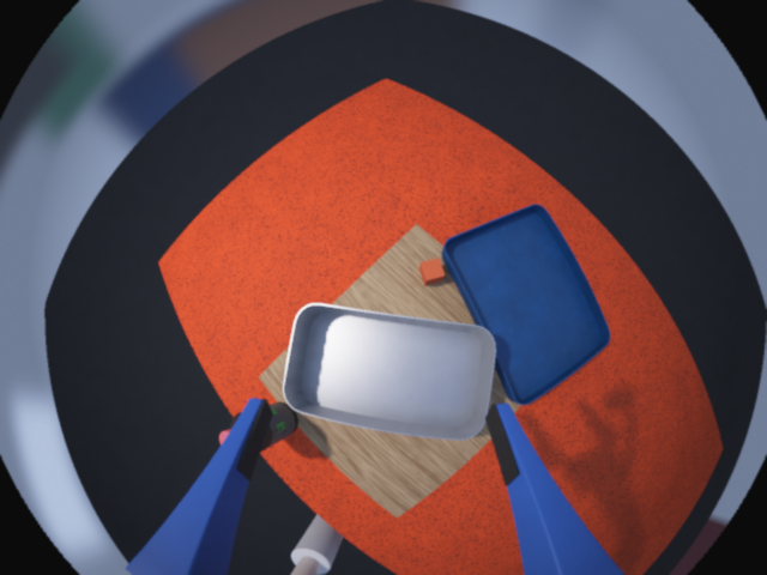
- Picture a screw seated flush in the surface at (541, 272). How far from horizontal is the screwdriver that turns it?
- ~90°
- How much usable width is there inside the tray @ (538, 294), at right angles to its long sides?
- ~0.26 m
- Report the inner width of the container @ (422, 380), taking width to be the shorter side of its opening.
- ~0.18 m
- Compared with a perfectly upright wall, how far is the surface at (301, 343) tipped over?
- ~1°
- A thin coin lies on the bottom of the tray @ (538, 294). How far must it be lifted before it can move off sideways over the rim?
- ~0.03 m
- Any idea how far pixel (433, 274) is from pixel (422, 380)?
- ~0.19 m
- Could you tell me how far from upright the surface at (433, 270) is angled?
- ~90°
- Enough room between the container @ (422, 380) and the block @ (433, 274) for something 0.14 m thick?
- no
